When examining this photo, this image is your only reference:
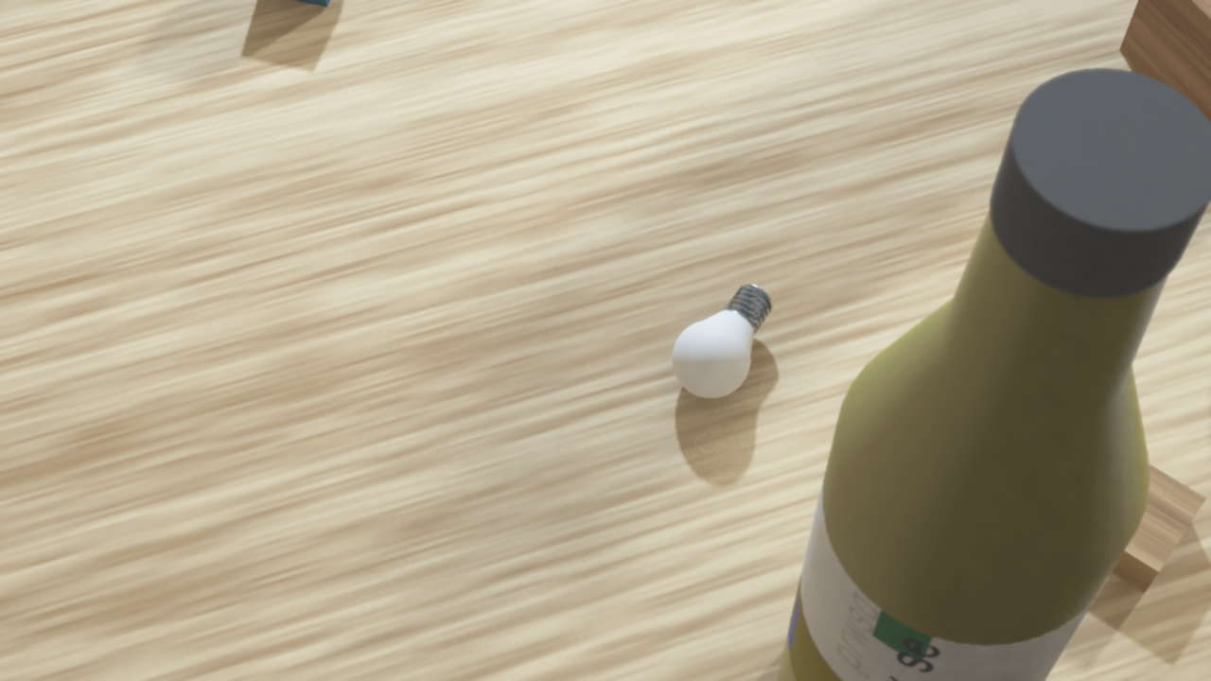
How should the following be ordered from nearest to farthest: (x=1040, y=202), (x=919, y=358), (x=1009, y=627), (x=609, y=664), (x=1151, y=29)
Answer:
(x=1040, y=202) → (x=919, y=358) → (x=1009, y=627) → (x=609, y=664) → (x=1151, y=29)

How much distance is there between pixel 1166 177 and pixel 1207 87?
12.36 inches

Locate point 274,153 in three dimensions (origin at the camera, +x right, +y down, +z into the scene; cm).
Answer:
(-10.7, -6.0, 53.3)

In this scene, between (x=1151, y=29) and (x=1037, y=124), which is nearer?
(x=1037, y=124)

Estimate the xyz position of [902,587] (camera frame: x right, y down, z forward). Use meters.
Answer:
(0.056, 0.047, 0.312)

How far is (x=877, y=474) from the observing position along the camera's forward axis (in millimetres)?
303

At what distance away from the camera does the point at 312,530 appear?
18.16 inches

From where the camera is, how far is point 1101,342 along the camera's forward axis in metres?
0.256

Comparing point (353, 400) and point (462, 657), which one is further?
point (353, 400)

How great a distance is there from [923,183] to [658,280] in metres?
0.093

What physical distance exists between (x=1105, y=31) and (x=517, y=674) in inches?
11.77

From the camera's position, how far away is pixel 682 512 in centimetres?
46.4

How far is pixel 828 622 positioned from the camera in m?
0.352

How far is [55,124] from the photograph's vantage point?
0.540 m

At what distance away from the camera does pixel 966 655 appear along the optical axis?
0.325 meters

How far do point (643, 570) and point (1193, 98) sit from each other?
0.241 m

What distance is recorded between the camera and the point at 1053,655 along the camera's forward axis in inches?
13.45

